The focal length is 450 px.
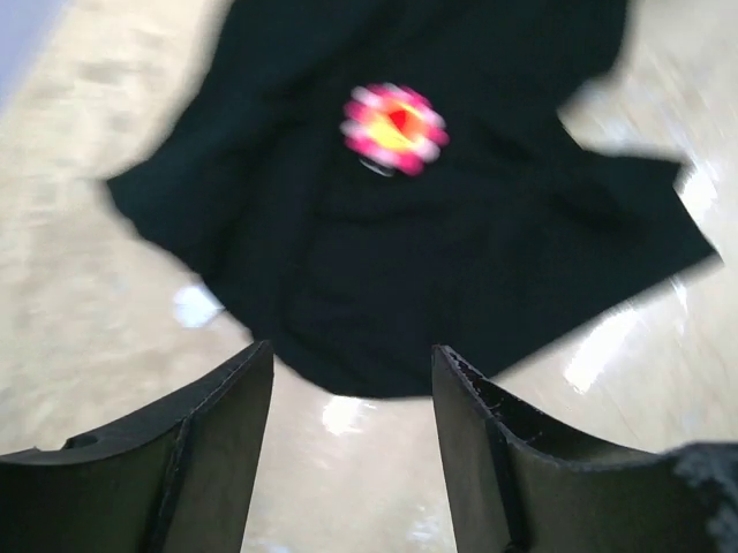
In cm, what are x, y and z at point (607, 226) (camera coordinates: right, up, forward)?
(16.1, 3.8, 31.3)

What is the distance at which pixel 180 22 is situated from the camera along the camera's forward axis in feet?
1.308

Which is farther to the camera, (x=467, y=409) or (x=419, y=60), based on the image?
(x=419, y=60)

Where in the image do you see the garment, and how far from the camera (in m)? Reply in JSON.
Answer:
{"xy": [461, 265], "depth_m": 0.332}

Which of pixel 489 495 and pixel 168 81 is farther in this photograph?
pixel 168 81

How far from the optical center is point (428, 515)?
32.4 cm

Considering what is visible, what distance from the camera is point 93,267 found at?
0.392 metres

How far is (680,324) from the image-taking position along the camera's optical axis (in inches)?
12.10

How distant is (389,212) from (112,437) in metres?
0.290

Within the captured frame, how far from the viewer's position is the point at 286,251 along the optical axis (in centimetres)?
35.8

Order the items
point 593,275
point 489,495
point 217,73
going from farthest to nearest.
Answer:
point 217,73
point 593,275
point 489,495

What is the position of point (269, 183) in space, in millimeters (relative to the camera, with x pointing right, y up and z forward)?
(-85, 76, 355)

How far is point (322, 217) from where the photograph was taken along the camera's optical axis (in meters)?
0.356

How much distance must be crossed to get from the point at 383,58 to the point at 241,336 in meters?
0.247

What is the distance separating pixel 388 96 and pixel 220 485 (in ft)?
1.028

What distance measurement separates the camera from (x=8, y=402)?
1.292 feet

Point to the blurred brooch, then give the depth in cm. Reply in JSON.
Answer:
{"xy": [394, 128], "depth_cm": 34.3}

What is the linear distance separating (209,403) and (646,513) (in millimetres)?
79

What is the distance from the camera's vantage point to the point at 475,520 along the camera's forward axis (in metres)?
0.085
